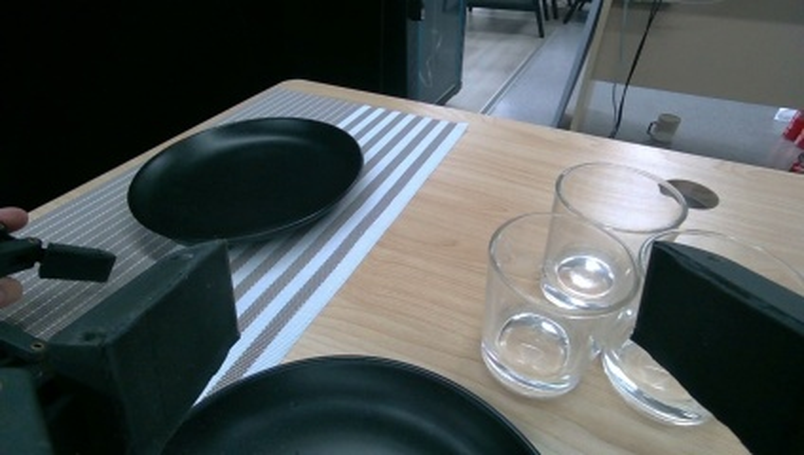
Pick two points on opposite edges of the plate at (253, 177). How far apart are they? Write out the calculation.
Physical size ≈ 20.6 cm
Edge pixels: (130, 204), (362, 158)
Apparent size = √((362 − 130)² + (204 − 158)²) = 237 px
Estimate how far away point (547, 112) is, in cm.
200.9
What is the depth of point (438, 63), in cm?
180.9
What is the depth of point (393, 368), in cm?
21.3
